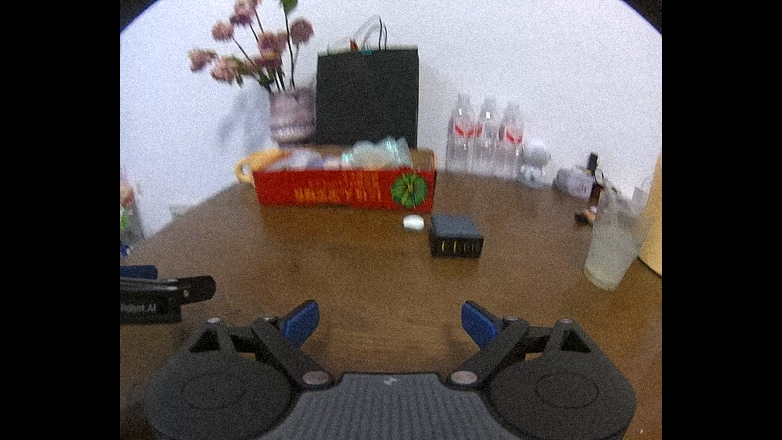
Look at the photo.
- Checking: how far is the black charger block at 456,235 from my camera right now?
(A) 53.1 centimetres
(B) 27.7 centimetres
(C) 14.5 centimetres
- B
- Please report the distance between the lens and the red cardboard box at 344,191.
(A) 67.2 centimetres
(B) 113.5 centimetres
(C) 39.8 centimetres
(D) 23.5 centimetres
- C
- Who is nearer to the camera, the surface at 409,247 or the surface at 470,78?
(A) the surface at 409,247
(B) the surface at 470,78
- A
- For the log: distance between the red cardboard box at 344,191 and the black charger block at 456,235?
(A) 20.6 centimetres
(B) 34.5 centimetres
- A
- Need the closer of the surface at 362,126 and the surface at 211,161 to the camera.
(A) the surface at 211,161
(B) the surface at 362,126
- B
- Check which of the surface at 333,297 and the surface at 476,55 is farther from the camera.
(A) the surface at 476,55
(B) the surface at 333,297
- A
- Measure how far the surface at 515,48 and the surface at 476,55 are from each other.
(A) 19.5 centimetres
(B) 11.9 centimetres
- B
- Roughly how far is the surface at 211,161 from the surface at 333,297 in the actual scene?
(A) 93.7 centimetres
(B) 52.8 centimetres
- A
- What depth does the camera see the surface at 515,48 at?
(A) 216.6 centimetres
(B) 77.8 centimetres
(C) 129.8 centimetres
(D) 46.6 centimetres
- D
